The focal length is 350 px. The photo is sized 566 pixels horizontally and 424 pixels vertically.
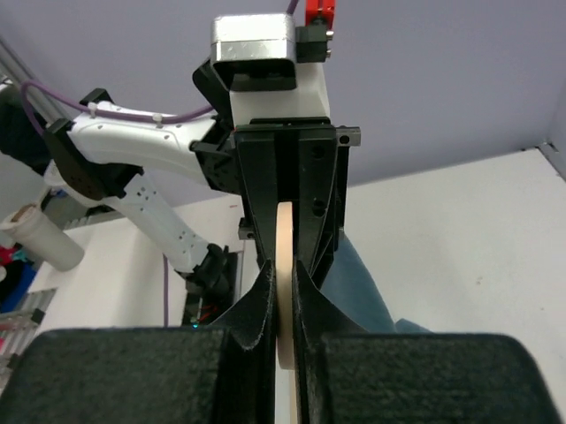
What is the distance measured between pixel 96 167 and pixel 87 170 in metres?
0.012

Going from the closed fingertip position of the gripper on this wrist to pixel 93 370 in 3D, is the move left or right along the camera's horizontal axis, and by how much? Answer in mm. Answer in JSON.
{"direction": "left", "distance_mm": 16}

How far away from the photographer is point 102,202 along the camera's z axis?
483mm

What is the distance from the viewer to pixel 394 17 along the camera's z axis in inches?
24.17

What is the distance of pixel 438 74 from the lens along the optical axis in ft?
2.284

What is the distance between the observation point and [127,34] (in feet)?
2.044

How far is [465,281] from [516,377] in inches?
26.73

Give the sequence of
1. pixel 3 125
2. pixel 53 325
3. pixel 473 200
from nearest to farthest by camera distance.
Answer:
1. pixel 473 200
2. pixel 53 325
3. pixel 3 125

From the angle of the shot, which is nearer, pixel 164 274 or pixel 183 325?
pixel 183 325

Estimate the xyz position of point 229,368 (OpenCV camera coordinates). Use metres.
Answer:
(-0.006, 0.016, 0.036)

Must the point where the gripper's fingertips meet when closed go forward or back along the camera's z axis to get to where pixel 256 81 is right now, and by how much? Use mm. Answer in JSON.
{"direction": "forward", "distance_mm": 41}

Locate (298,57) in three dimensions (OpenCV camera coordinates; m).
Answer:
(0.004, -0.084, 0.182)

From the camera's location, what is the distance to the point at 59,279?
908 millimetres

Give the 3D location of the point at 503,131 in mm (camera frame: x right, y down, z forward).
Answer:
(497, -201, 801)

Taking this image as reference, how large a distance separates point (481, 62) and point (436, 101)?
10.6 centimetres

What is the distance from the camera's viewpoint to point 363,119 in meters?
0.769

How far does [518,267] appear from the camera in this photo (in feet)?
2.037

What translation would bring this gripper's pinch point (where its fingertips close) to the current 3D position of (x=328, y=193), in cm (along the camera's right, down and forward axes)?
(2.4, -3.2, 5.5)

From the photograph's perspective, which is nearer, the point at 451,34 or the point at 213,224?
the point at 451,34

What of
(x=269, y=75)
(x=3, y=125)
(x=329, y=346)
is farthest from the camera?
(x=3, y=125)

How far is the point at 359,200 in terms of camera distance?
2.698 ft

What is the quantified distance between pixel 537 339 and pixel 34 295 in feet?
3.649

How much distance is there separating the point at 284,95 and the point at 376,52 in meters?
0.546

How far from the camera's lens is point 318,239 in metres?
0.205

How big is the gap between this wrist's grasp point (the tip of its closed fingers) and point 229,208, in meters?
0.774

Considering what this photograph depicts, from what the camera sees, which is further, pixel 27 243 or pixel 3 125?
pixel 3 125

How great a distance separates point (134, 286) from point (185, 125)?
0.589 metres
